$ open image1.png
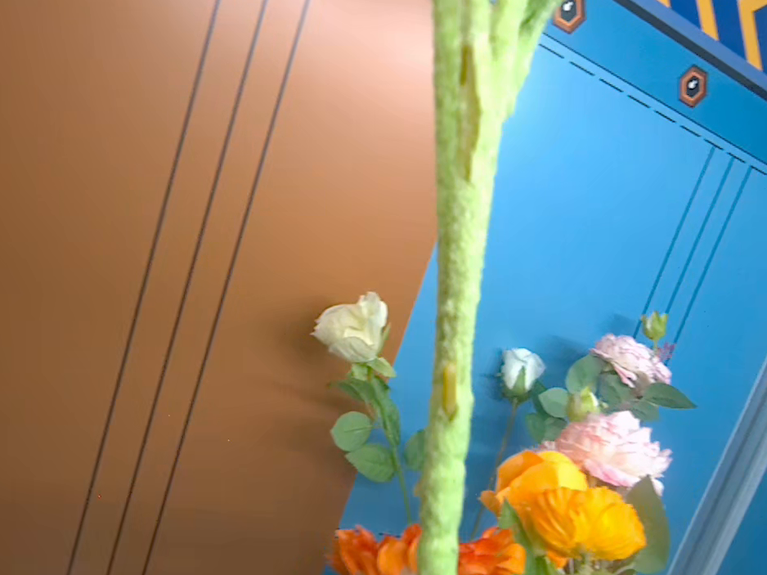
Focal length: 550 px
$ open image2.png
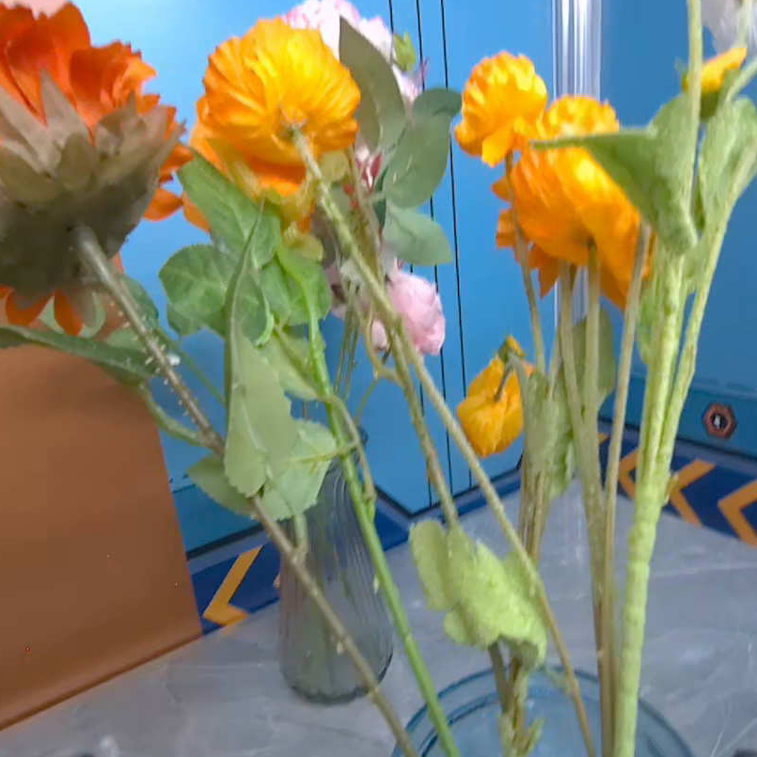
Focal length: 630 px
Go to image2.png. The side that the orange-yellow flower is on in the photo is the right.
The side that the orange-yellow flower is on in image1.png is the right.
